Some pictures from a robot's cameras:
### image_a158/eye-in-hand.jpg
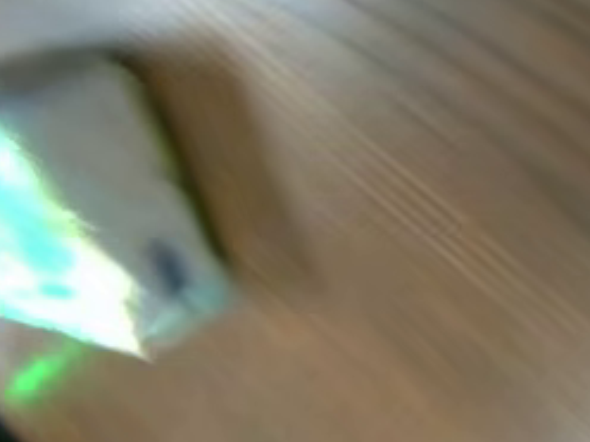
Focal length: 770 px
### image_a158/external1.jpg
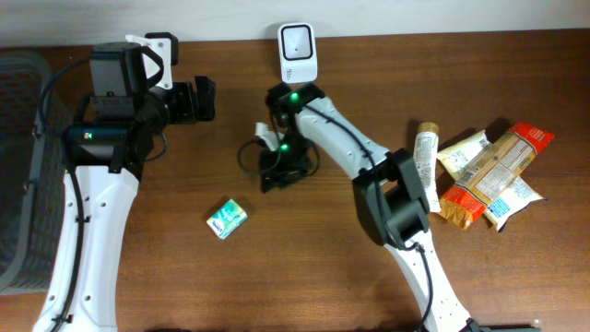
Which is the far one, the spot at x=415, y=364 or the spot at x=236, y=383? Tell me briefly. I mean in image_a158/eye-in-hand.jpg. the spot at x=236, y=383
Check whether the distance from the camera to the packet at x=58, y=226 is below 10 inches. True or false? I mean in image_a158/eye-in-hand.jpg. true
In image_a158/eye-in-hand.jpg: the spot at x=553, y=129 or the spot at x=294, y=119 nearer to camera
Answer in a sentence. I'd say the spot at x=553, y=129.
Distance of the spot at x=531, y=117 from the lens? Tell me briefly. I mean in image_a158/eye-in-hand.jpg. 3.9 inches or so.
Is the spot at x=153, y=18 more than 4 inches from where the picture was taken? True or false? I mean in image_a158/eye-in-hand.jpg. true
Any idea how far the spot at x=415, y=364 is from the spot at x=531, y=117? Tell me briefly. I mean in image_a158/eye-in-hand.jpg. ~2.5 inches
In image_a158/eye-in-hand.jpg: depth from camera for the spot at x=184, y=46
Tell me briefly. Approximately 5.5 inches.
